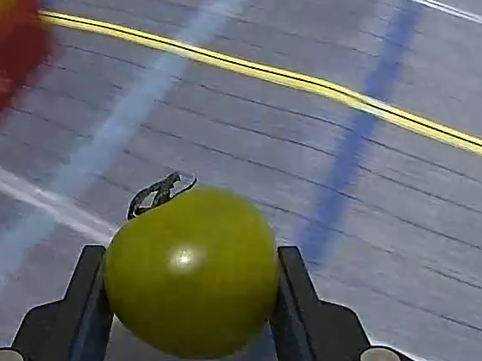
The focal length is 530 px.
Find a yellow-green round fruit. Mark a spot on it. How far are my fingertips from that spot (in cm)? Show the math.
Where the fingertips would meet: at (191, 271), depth ≈ 12.9 cm
Yellow-green round fruit: at (194, 265), depth ≈ 9.7 cm
Ahead = object depth - fingertip depth = 9.7 - 12.9 = -3.2 cm
Right of the fingertips ≈ 0.0 cm
Down from the fingertips ≈ -1.0 cm
Total distance = √(ahead² + right² + down²) = √((-3.2)² + 0.0² + (-1.0)²) = 3.4 cm
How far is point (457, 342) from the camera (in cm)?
15.9
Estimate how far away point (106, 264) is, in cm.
10.8
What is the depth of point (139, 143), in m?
0.239
